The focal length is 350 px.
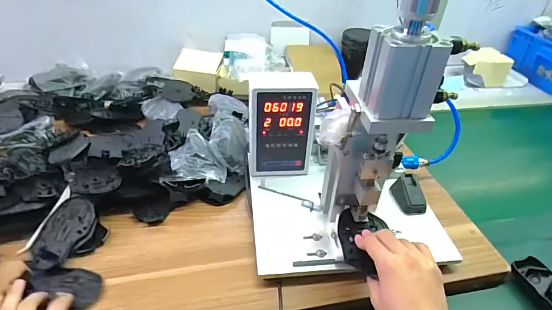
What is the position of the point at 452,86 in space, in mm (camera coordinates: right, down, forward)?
(552, -214, 1094)

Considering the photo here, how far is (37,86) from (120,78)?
0.200 meters

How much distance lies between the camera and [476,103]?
108.9cm

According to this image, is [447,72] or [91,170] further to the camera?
[447,72]

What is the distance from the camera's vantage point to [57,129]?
75.5 cm

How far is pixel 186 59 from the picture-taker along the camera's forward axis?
1.003 m

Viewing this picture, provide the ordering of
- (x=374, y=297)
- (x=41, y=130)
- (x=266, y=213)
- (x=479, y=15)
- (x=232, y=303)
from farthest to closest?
(x=479, y=15) → (x=41, y=130) → (x=266, y=213) → (x=232, y=303) → (x=374, y=297)

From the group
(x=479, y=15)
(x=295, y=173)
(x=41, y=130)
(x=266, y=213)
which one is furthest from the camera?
(x=479, y=15)

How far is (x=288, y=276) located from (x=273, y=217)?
100 mm

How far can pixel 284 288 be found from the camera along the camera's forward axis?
486 mm

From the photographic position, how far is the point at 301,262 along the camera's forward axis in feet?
1.615

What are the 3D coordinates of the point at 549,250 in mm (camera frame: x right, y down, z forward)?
(484, 169, 619)

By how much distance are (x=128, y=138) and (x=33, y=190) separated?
209mm

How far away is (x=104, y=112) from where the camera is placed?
2.623 feet

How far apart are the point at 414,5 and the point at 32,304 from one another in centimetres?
52.7

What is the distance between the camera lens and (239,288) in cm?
48.6

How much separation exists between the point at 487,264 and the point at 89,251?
1.981ft

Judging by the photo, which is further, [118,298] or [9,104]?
[9,104]

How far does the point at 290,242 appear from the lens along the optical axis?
519 mm

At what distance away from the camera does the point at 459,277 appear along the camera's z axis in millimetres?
528

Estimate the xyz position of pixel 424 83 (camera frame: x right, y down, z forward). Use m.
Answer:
(0.148, -0.072, 0.348)

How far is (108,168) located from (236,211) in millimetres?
244
